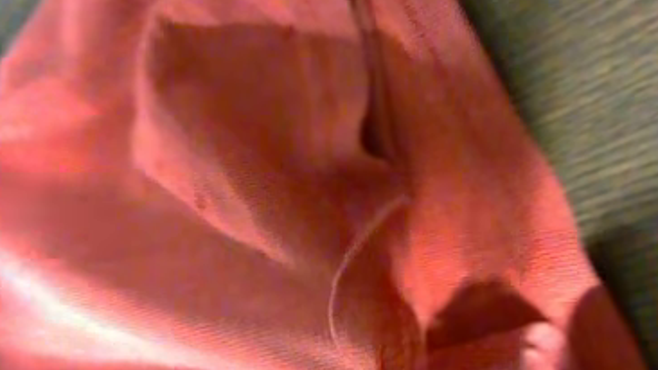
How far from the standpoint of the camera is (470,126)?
11.1cm

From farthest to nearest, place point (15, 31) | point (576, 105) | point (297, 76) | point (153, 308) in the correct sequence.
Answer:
point (15, 31), point (153, 308), point (297, 76), point (576, 105)

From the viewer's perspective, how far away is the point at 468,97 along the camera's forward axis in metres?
0.110

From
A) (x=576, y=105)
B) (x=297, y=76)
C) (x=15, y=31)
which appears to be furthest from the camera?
(x=15, y=31)

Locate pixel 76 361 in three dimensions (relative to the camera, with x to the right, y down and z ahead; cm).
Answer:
(-7.4, 5.2, 17.9)

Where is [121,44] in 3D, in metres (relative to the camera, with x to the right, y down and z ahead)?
(-0.048, -0.033, 0.144)

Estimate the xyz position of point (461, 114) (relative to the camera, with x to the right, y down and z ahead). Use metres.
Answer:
(0.026, -0.014, 0.111)

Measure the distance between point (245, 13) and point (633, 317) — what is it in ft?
0.330

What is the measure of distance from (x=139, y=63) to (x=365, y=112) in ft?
0.183

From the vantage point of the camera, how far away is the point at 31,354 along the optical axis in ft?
0.620

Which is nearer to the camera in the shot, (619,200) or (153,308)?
(619,200)

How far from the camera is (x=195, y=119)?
0.131m

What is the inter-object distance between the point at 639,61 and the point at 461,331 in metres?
0.063

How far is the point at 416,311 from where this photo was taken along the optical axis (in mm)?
121

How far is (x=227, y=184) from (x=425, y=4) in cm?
5.6

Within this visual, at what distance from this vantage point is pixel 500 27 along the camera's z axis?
104 mm

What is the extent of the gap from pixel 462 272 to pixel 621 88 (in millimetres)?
46

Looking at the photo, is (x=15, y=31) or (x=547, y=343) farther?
(x=15, y=31)

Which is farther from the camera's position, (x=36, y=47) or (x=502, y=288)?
(x=36, y=47)

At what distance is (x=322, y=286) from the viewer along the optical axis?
12.7cm

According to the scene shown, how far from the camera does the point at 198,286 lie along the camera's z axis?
145 millimetres

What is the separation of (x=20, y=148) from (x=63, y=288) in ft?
0.130

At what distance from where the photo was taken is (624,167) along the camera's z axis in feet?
0.329
